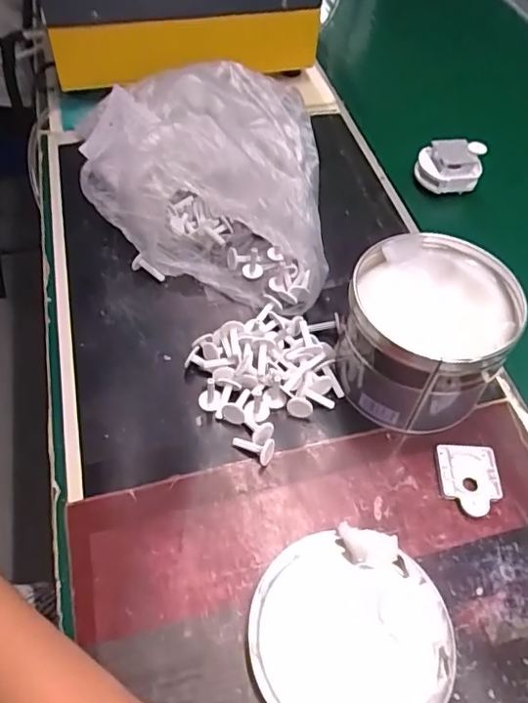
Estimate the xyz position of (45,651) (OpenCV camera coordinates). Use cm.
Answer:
(-12.6, 17.3, 32.4)

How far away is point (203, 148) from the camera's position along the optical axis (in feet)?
1.65

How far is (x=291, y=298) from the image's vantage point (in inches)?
20.76

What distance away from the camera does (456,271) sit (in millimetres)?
467

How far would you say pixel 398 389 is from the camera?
0.42 meters

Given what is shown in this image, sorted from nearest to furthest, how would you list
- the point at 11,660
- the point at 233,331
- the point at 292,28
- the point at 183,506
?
the point at 11,660, the point at 183,506, the point at 233,331, the point at 292,28

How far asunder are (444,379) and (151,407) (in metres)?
0.23

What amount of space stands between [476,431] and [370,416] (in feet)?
0.29

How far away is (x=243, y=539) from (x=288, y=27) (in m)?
0.62

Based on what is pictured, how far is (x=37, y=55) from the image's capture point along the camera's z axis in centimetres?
80.9

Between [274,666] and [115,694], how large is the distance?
0.328 feet

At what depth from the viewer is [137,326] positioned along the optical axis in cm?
52.1

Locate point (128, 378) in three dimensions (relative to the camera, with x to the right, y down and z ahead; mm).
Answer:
(-117, 23, 485)

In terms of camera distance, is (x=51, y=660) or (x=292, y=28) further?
(x=292, y=28)

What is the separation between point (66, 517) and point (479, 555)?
30.0 centimetres

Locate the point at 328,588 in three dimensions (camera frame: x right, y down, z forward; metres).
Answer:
(0.044, 0.163, 0.388)

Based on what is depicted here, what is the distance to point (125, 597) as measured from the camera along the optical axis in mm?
379

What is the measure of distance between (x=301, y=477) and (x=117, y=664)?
176 millimetres

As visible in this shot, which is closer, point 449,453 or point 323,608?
point 323,608

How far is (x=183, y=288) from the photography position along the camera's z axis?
55.0 centimetres

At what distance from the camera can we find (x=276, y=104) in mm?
614

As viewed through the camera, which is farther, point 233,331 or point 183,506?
point 233,331

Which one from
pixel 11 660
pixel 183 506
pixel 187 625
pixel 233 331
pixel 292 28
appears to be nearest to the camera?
pixel 11 660
